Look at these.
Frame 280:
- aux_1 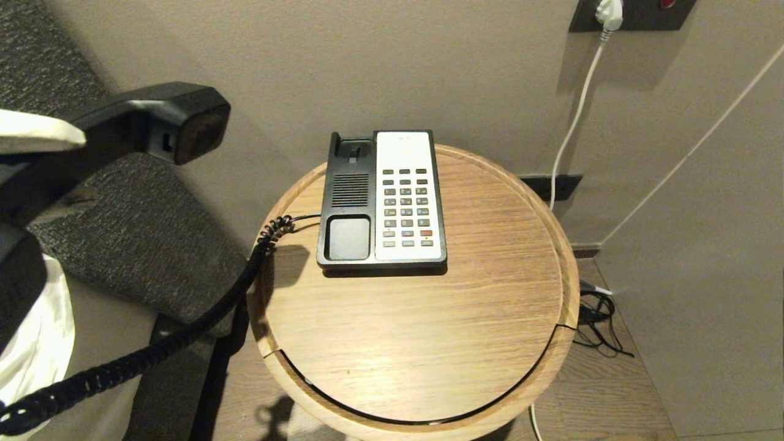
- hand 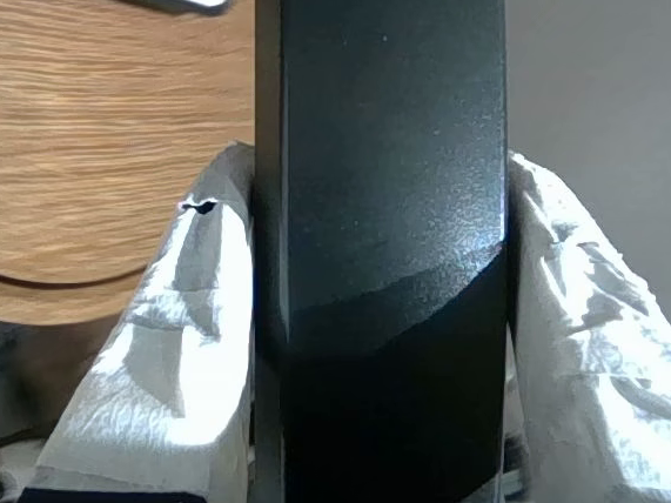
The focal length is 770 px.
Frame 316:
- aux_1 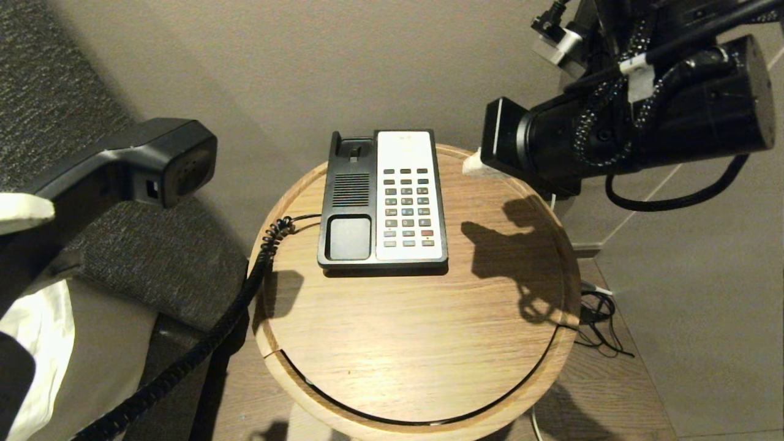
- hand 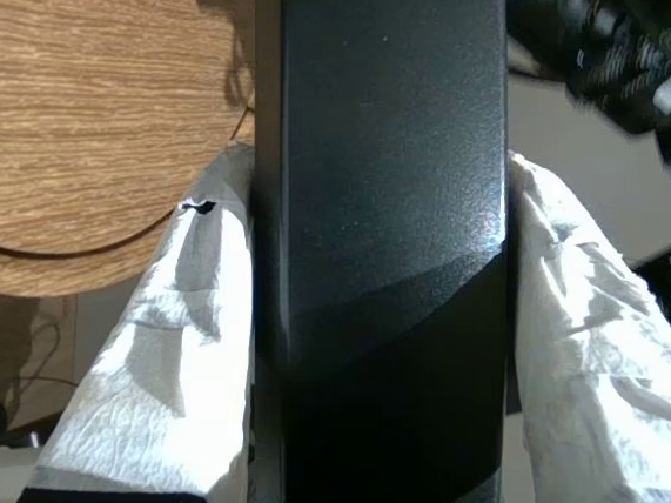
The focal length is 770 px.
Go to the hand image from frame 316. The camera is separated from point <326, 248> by 90 mm.
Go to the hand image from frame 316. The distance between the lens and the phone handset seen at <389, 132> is 90 mm.
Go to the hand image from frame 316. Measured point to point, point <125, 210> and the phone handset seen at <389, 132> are 356 mm apart.
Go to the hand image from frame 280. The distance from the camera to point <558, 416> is 78 mm.
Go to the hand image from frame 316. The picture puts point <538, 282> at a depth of 87 mm.
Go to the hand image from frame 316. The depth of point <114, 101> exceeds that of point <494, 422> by 300 mm.
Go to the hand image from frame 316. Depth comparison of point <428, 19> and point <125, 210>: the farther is point <125, 210>.
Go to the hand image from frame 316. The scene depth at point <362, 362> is 92 mm.
